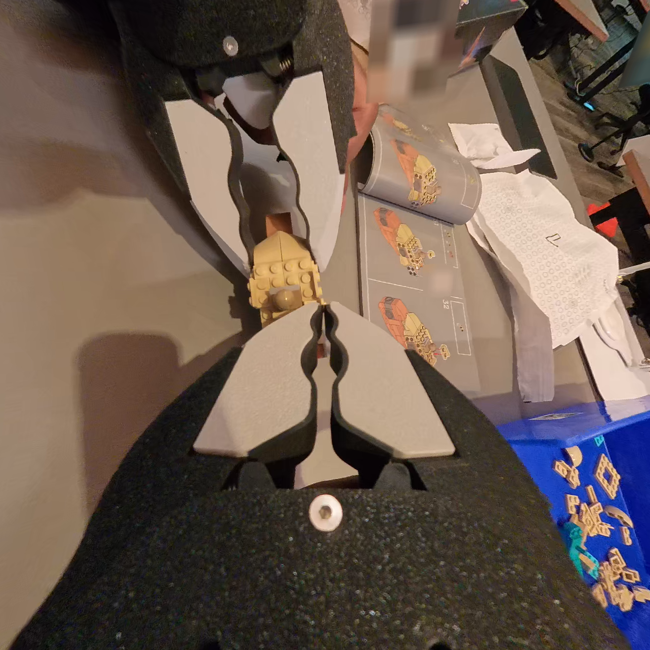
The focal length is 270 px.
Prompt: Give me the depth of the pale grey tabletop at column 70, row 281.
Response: I'd say 155 millimetres.

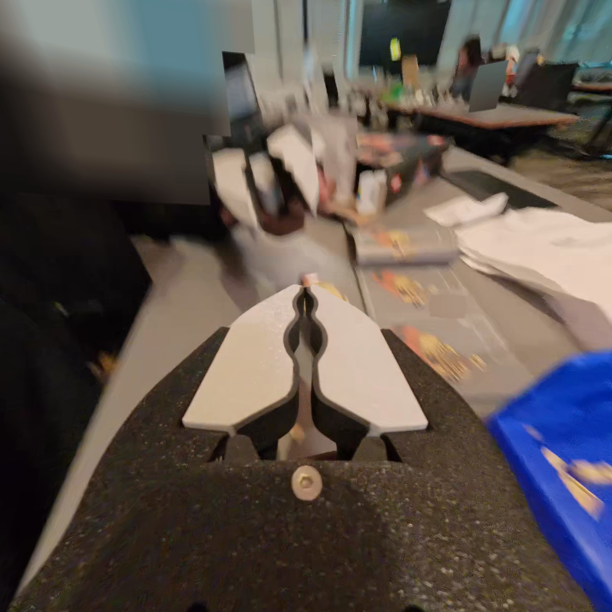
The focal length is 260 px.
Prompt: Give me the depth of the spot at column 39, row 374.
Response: I'd say 198 millimetres.

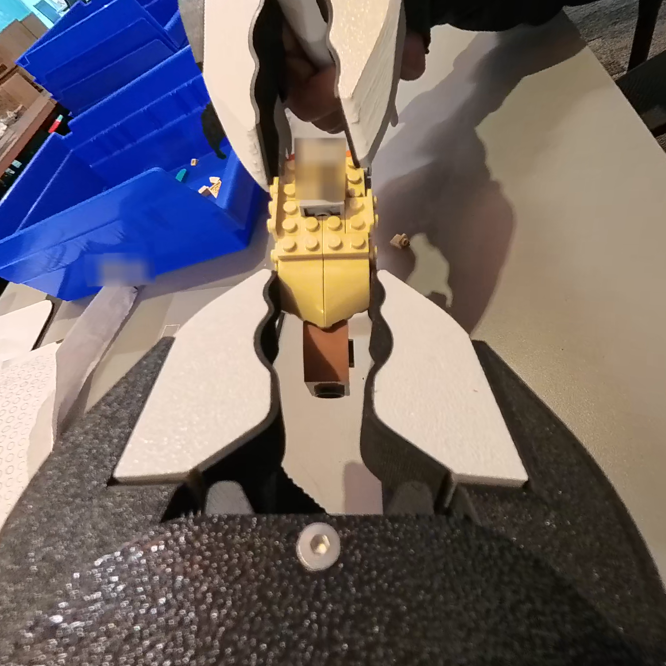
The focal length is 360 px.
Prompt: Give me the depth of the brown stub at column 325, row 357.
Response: I'd say 126 millimetres.

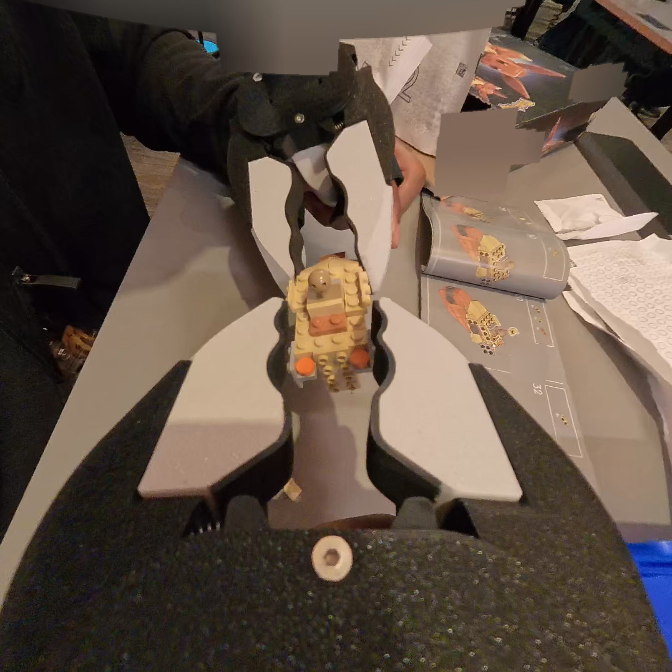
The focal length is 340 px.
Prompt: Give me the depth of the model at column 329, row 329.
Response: I'd say 141 millimetres.

